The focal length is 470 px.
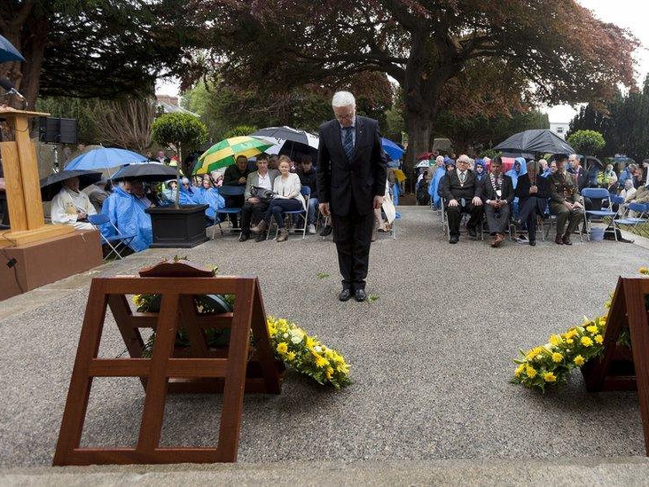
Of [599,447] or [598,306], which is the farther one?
[598,306]

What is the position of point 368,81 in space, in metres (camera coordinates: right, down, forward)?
(2.06, -7.52, 21.56)

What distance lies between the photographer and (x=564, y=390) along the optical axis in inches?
109

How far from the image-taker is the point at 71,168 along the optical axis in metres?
9.02

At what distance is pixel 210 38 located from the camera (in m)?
15.5

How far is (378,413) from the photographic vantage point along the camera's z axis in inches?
103

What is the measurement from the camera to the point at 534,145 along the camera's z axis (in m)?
11.7

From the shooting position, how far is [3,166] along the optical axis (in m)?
5.55

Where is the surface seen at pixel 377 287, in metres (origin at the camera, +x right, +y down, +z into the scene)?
(0.62, 0.51, 5.38)

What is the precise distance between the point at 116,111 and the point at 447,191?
27.9m

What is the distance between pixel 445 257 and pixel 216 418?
513 cm

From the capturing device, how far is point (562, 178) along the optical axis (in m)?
8.54

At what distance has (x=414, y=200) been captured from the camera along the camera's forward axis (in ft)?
57.3

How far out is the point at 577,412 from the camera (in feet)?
8.24

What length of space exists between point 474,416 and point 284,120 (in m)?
33.4

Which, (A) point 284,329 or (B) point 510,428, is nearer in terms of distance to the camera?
(B) point 510,428

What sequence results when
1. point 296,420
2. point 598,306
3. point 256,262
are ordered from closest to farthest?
point 296,420, point 598,306, point 256,262

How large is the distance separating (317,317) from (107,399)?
6.30 ft

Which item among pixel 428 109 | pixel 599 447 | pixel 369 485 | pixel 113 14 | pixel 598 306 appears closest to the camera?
pixel 369 485

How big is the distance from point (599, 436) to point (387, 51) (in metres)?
19.0

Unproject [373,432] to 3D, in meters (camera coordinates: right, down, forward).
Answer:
(0.26, 0.99, 2.43)

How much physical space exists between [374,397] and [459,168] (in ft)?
22.9

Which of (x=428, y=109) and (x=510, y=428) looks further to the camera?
(x=428, y=109)
